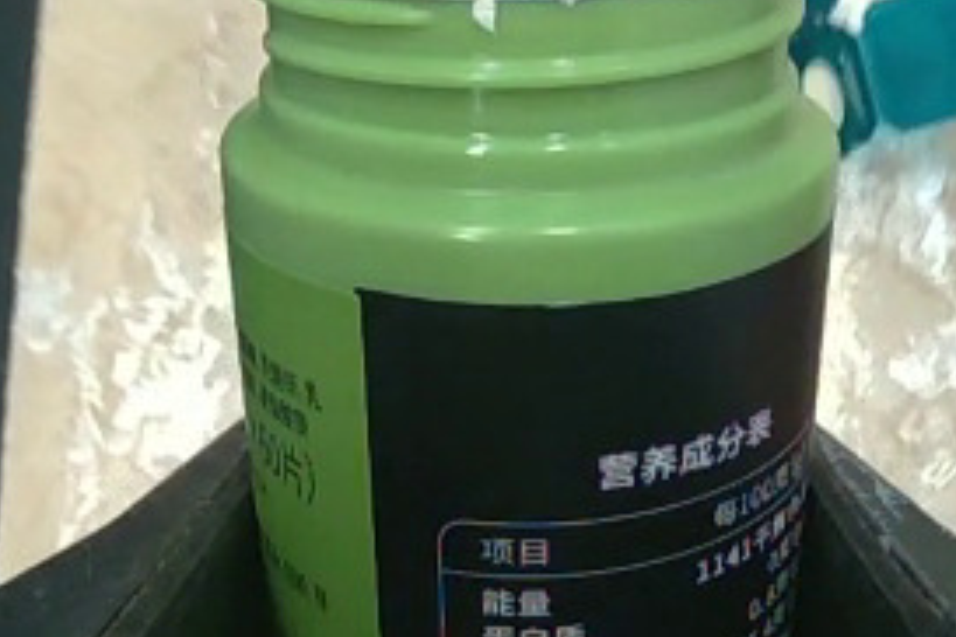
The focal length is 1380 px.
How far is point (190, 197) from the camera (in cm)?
31.7
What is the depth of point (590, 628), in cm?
10.3
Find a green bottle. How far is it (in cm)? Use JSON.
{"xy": [523, 474], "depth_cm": 9.8}
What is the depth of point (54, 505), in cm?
31.7
